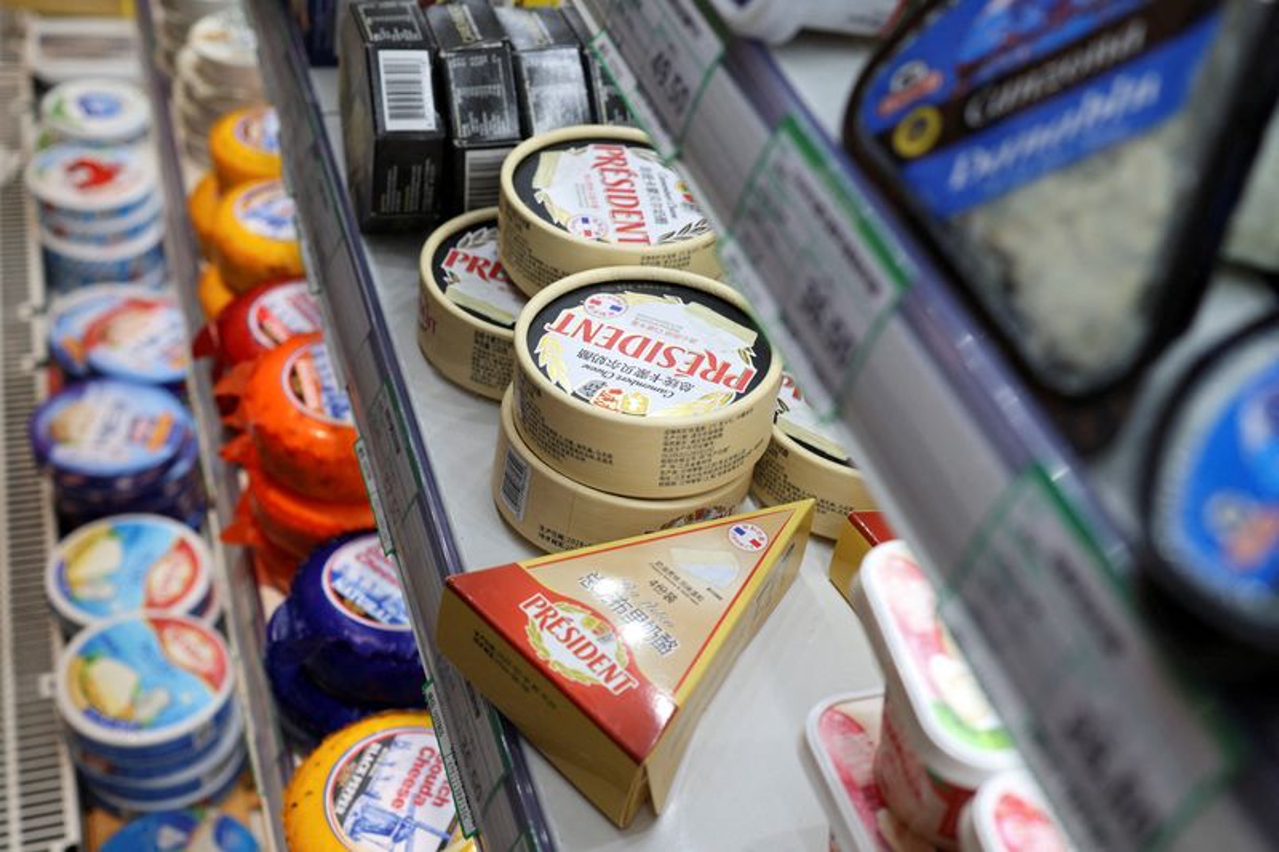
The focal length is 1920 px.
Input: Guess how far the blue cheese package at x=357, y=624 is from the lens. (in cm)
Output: 104.0
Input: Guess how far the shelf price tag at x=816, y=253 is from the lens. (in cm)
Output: 56.0
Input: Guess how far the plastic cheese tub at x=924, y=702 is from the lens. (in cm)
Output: 67.6
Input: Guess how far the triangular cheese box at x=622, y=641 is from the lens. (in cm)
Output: 76.4
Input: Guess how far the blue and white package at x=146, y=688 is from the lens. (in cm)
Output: 124.6
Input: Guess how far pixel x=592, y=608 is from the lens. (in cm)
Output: 77.6
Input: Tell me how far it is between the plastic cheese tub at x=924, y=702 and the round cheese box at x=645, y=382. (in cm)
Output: 21.0
